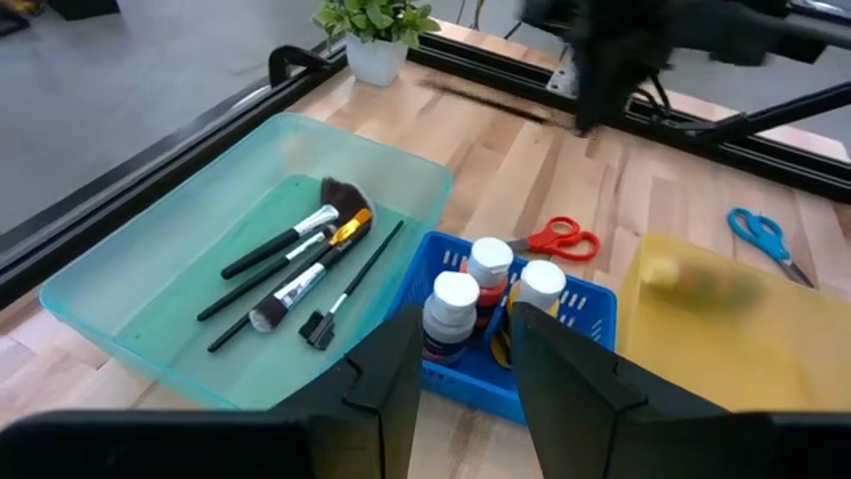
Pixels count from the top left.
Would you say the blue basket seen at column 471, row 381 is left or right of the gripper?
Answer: right
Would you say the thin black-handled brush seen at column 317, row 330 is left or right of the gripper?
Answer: left
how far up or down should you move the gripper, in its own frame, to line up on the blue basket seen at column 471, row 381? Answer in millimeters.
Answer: down 114
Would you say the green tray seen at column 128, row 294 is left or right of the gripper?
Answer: left
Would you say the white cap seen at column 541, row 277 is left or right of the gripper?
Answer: right
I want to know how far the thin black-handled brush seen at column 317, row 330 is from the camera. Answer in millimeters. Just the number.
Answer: 331
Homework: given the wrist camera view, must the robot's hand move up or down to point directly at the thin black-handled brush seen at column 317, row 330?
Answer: down
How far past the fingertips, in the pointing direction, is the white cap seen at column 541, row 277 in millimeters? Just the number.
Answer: 151
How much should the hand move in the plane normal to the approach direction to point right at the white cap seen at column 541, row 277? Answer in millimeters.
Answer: right 60; down 56
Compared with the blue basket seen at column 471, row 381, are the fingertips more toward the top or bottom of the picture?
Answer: top
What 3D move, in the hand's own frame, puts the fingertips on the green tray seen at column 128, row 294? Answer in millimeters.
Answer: left 236; down 89; forward 189
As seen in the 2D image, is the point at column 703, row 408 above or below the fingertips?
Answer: below
